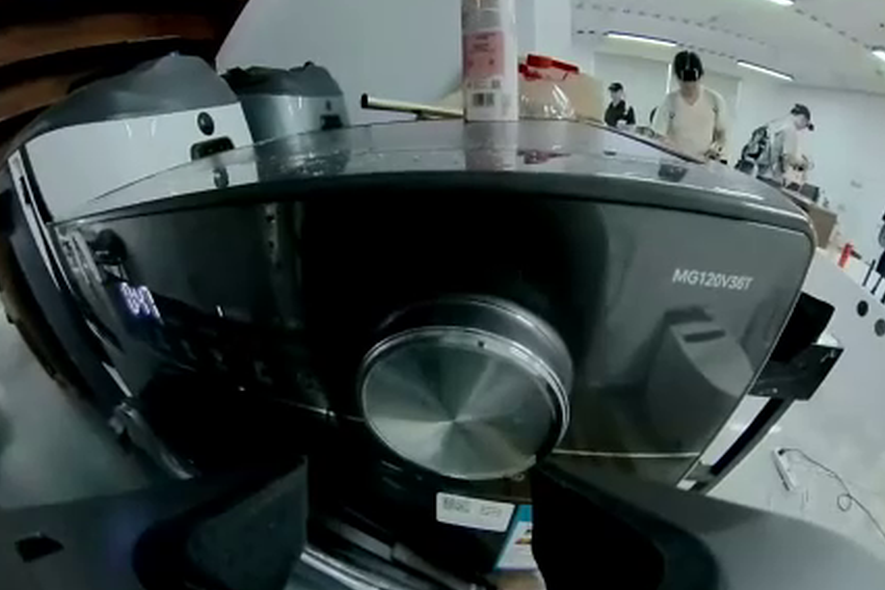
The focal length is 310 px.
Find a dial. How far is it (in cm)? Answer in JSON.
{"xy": [464, 387], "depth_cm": 8.1}
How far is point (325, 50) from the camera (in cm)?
122.6
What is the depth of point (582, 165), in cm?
8.9
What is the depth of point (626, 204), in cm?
6.4
